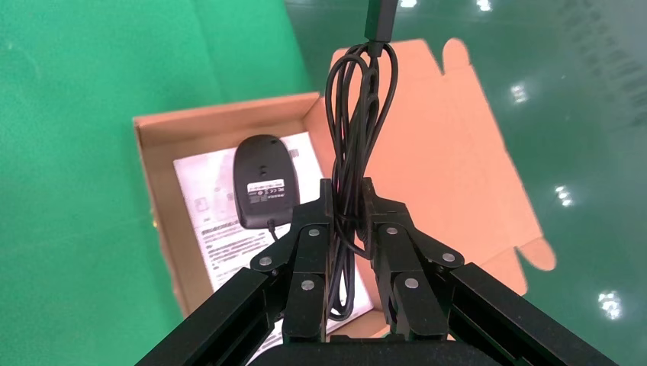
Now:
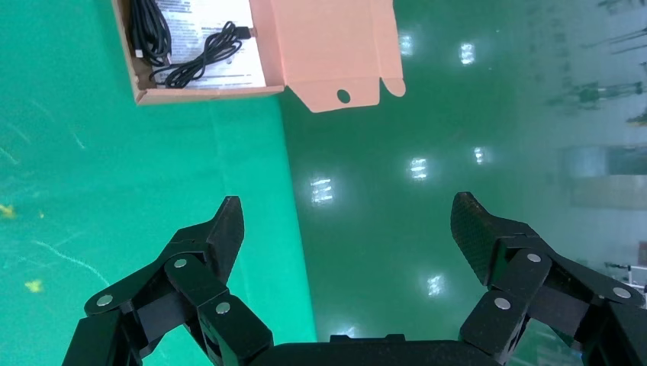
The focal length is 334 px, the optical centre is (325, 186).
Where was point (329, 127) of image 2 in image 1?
hidden
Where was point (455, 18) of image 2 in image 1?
[576, 129]
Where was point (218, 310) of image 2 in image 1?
on the gripper
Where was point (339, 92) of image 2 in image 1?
hidden
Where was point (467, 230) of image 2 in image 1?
on the gripper
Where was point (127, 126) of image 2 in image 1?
out of view
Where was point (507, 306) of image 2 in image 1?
on the gripper
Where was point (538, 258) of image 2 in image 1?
on the gripper
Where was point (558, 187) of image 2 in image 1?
out of view
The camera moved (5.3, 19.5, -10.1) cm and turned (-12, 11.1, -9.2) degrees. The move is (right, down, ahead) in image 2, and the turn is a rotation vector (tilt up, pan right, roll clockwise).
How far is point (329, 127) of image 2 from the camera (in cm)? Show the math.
Match in image 1: hidden, so can't triangulate
Depth by eye: about 53.7 cm
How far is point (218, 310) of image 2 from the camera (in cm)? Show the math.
Match in image 1: it moves with the camera, so can't triangulate
Depth by eye: about 8.2 cm
